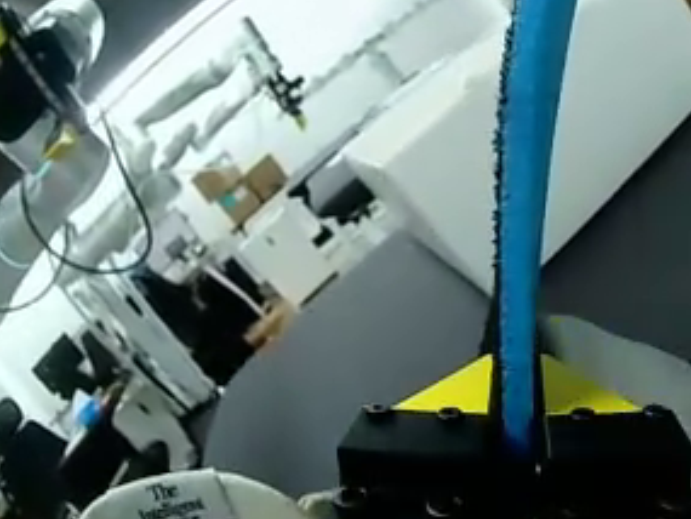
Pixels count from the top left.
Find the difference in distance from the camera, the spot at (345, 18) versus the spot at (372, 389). 3.99 m.
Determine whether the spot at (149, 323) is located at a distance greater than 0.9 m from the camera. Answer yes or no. Yes.
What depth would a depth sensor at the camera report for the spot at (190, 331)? 3.86 m.
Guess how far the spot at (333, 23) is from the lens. 4.43 m.
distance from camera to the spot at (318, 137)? 4.32 m.
